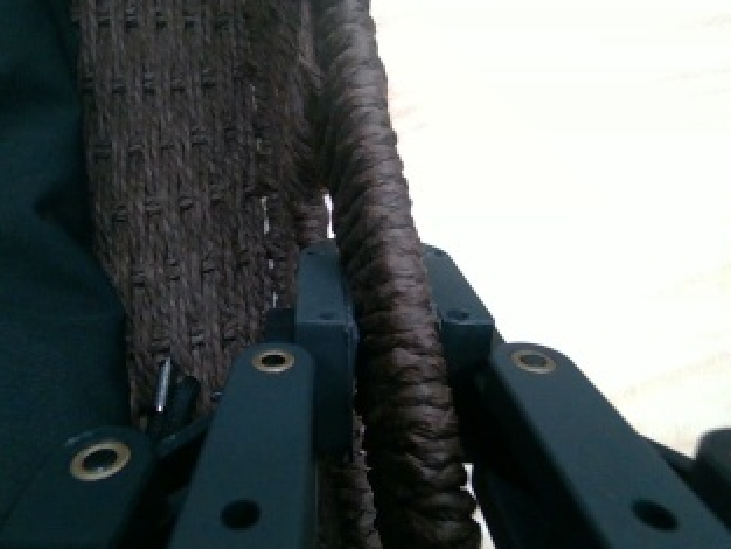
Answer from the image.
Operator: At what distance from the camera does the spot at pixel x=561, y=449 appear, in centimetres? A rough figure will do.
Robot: 6 centimetres
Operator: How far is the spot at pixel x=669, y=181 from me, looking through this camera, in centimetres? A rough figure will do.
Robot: 23 centimetres
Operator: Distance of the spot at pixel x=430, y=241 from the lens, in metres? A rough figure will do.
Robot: 0.20 metres
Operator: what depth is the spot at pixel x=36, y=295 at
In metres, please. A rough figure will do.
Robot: 0.12 metres
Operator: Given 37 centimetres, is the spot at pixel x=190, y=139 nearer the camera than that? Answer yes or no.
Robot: yes
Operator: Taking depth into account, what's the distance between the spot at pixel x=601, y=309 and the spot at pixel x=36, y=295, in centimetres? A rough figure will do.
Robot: 20 centimetres
